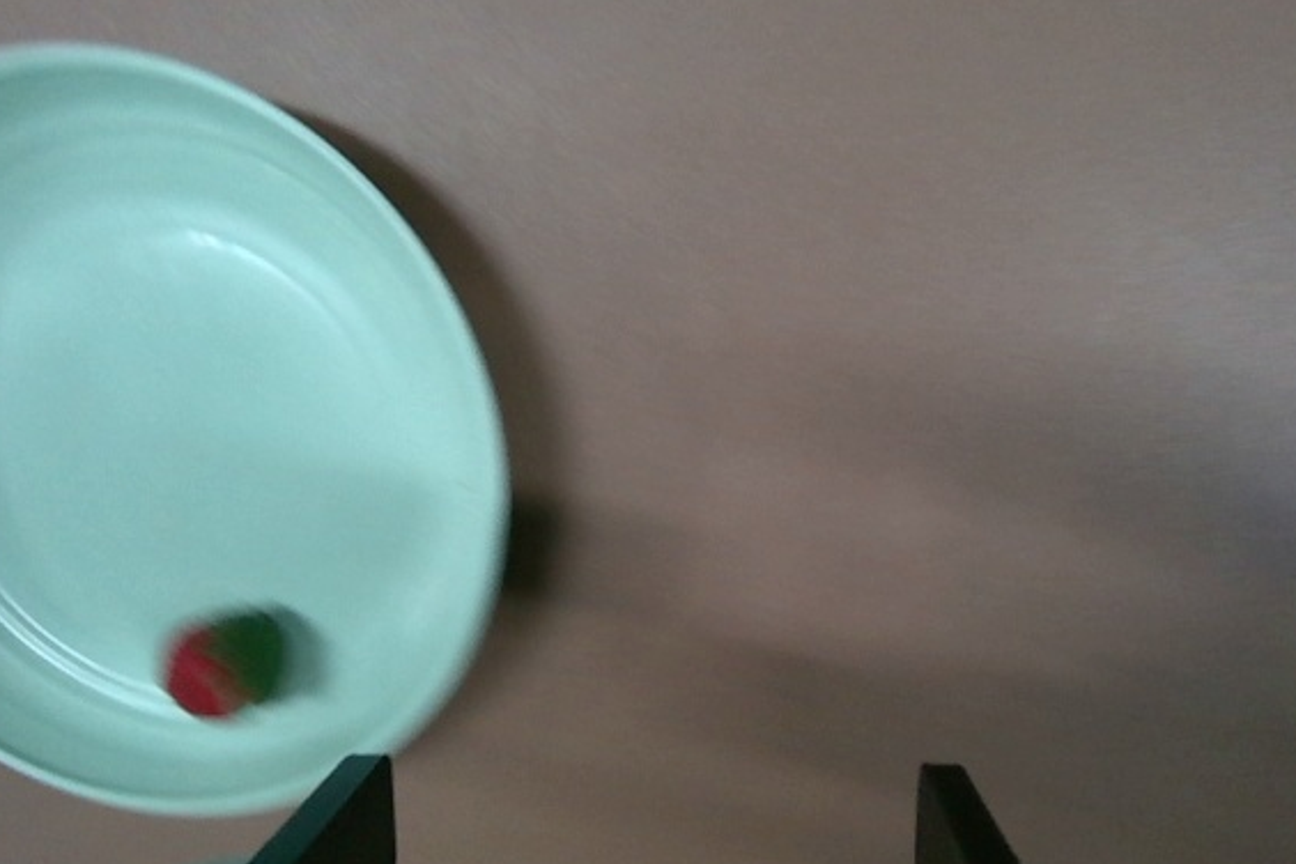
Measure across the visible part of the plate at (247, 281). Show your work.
True span ≈ 18.8 cm
Edge pixels: (240, 90), (240, 814)
Span in the image = 814 − 90 = 724 px
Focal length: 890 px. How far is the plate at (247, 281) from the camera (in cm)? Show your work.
Depth = focal length × true span ÷ span in the image = 890 × 18.8 ÷ 724 = 23.1 cm
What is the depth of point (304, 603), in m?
0.252
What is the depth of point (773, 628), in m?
0.249
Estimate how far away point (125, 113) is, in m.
0.218
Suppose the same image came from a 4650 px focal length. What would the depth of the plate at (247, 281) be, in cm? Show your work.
Depth = focal length × true span ÷ span in the image = 4650 × 18.8 ÷ 724 = 120.7 cm
